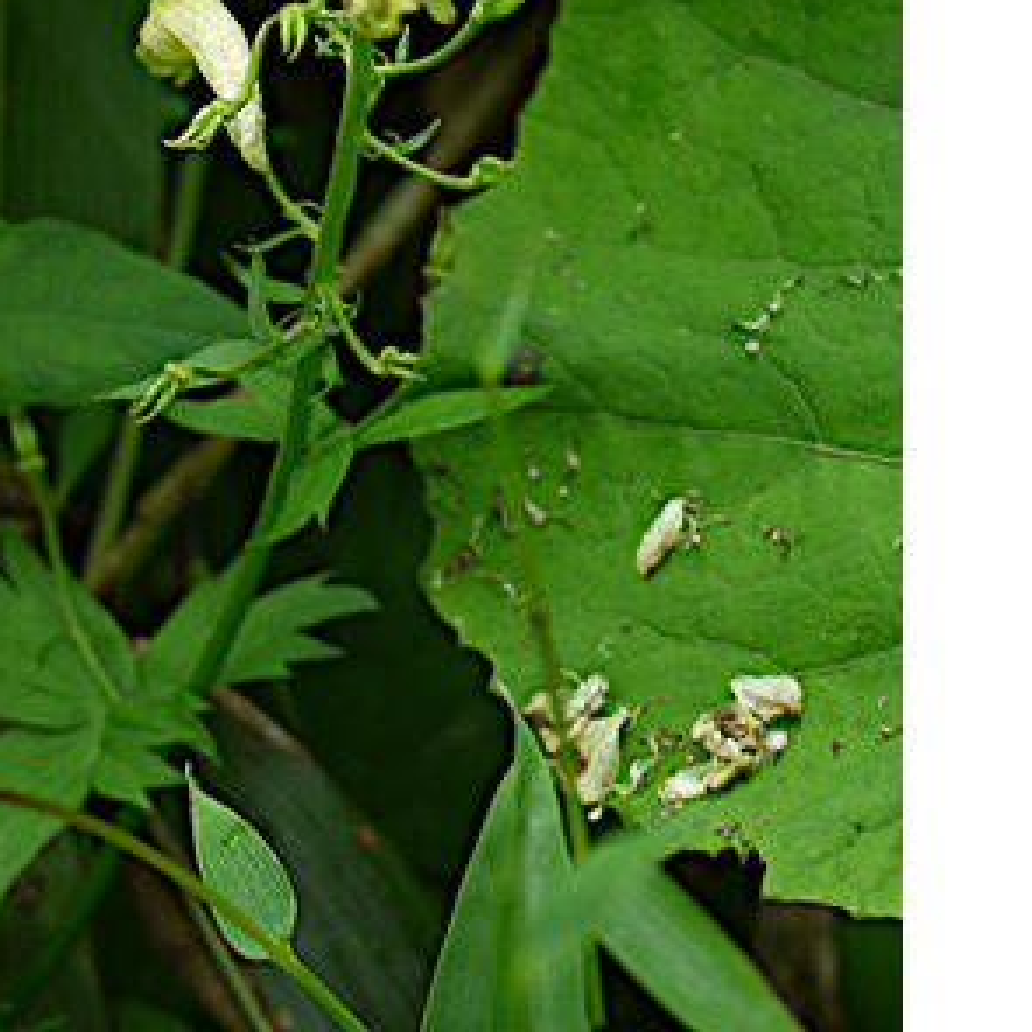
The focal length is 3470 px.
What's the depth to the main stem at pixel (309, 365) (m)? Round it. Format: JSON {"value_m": 0.30}
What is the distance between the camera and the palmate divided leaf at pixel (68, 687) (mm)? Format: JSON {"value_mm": 346}
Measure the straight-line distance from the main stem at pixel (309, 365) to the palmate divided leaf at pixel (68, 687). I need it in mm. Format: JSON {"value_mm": 66}
